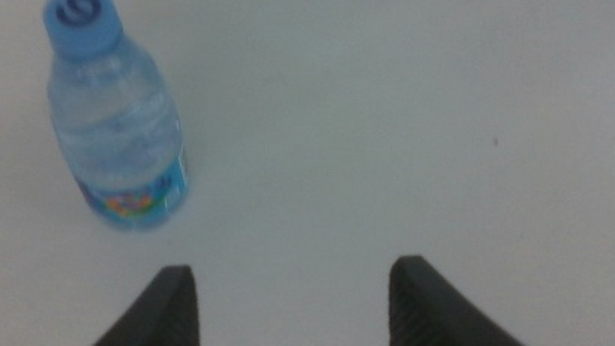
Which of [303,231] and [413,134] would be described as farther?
[413,134]

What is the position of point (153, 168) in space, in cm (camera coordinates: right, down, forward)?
(-8.2, -0.2, 36.1)

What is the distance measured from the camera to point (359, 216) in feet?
1.38

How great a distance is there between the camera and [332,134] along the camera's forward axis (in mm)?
451

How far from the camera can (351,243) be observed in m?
0.41

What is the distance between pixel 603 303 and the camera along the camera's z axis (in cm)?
39.2

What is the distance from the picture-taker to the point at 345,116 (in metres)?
0.46

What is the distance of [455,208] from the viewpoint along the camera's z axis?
0.42 meters

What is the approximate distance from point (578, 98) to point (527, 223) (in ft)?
0.35

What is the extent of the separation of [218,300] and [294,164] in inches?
4.00

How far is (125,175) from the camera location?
1.156 feet

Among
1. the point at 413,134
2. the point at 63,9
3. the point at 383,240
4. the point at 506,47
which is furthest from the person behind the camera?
the point at 506,47

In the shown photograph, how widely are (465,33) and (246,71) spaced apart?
0.16 m

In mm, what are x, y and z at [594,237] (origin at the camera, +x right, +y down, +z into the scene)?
(169, 38, 413)

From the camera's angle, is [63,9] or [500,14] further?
[500,14]

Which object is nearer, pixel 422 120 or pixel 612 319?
pixel 612 319

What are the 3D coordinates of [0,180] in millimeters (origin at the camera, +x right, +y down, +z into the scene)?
(-197, 5, 432)

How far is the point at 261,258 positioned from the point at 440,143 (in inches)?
5.54

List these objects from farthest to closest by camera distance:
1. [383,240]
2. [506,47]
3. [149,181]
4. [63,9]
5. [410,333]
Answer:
[506,47] → [383,240] → [149,181] → [63,9] → [410,333]

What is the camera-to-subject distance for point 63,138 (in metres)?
0.33

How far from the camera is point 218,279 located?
1.304 feet

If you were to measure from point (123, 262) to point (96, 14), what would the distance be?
16.8 centimetres

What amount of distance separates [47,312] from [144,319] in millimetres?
321
